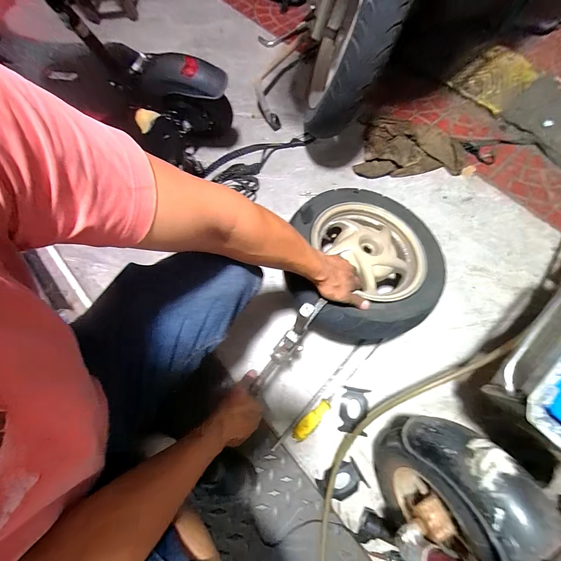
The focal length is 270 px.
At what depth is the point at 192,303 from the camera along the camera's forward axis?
15.70 inches

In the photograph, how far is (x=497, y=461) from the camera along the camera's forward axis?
39.7 cm

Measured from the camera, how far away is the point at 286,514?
61.1cm

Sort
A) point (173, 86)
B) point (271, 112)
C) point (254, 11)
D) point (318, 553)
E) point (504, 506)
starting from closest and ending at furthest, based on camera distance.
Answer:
point (504, 506), point (318, 553), point (173, 86), point (271, 112), point (254, 11)

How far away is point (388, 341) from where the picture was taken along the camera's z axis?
28.20 inches

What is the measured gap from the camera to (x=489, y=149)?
2.829 ft

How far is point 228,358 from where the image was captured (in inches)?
29.73

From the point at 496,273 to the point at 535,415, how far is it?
1.466ft

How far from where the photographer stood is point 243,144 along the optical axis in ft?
3.078

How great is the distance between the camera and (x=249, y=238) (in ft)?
1.129

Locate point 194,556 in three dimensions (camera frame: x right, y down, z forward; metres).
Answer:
(-0.105, 0.336, 0.335)

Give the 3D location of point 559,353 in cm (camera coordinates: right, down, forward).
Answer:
(44.1, 11.5, 43.4)

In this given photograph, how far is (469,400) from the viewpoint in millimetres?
667

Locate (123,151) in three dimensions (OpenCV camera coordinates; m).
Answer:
(-0.127, -0.104, 0.222)

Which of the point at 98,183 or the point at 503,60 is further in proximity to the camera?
the point at 503,60

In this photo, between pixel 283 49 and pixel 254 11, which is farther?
pixel 254 11

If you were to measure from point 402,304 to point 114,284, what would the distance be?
549 millimetres

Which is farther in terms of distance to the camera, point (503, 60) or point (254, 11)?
point (254, 11)

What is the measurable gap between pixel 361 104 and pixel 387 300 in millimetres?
473

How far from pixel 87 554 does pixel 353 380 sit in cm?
56.8

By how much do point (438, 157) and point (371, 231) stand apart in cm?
40.4

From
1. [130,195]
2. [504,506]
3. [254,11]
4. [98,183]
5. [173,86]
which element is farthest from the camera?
[254,11]

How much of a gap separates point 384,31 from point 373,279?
1.653 feet
